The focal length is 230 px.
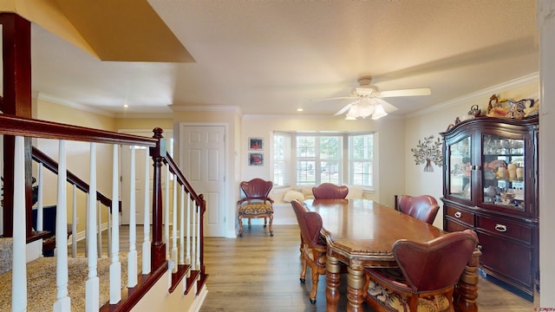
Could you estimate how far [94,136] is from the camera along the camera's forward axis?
34.4 inches

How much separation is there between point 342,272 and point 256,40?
1.82m

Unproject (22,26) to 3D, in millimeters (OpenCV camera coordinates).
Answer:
(-1444, -733, 1324)

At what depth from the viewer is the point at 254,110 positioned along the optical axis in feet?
13.4

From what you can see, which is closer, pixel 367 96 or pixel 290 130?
pixel 367 96

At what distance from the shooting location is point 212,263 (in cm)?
287

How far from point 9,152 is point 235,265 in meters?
2.26

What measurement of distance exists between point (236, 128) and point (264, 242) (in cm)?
190

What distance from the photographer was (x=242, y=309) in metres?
2.01

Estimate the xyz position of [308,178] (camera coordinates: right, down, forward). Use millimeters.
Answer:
(661, 475, 5027)

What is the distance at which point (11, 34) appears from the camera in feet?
4.21

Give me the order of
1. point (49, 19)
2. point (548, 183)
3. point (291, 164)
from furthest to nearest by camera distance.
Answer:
point (291, 164)
point (49, 19)
point (548, 183)

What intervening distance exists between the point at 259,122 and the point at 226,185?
139 centimetres

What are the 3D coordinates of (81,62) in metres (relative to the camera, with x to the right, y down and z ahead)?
(-1.79, -0.85, 2.13)

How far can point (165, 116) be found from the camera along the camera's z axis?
444 cm

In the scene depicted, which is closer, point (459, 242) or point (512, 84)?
point (459, 242)

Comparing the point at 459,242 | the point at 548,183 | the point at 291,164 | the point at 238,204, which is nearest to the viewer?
the point at 548,183

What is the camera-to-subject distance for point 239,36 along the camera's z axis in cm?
157

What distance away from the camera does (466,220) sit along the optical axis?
2.70 metres

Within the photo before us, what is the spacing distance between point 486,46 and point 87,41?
3076 mm

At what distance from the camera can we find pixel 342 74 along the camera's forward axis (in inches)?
88.6

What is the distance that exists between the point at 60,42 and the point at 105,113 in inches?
111

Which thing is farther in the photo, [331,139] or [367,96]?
[331,139]
